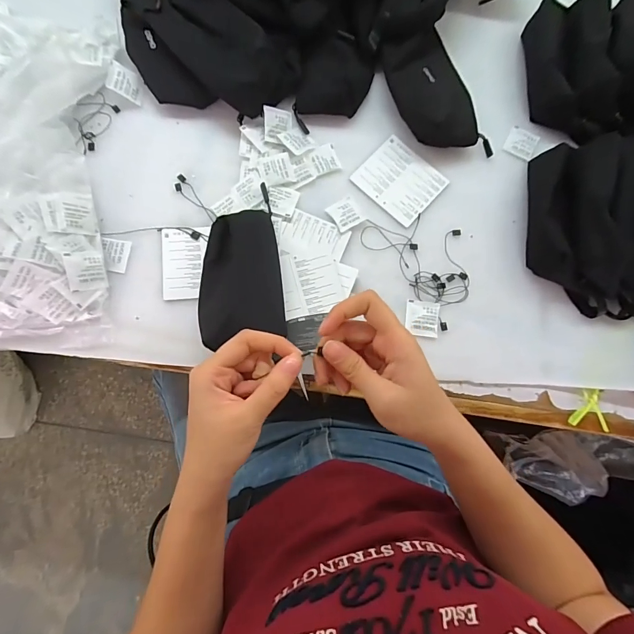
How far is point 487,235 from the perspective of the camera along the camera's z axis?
18.45 inches

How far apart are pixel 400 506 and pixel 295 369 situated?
0.169m

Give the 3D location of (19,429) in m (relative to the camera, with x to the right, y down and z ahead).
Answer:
(-0.895, 0.337, 1.091)

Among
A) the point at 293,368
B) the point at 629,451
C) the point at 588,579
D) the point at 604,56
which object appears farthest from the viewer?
the point at 629,451

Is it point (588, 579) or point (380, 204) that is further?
point (380, 204)

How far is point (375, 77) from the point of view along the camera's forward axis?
1.656ft

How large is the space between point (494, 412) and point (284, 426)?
0.259 metres

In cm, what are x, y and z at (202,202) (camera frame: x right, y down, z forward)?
(-14.6, -14.5, 46.2)

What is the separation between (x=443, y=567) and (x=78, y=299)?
0.436 meters

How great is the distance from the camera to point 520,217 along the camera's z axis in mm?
470

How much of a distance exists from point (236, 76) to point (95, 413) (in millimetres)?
1081

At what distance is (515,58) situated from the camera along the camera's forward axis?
51.6cm

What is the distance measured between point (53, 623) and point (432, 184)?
151.7cm

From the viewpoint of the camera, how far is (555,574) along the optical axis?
0.284 meters

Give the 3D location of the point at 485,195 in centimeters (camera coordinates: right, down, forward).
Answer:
(22.4, -16.1, 48.4)

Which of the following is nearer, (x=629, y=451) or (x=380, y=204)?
(x=380, y=204)

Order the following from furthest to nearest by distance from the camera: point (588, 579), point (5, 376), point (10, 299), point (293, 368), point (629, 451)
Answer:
point (5, 376) → point (629, 451) → point (10, 299) → point (588, 579) → point (293, 368)

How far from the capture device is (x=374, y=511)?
31.8cm

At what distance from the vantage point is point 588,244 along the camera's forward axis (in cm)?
41.8

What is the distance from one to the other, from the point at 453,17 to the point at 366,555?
0.685m

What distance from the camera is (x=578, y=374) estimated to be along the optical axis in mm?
450

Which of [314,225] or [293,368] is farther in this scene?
[314,225]

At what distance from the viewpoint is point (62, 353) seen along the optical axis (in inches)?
16.63
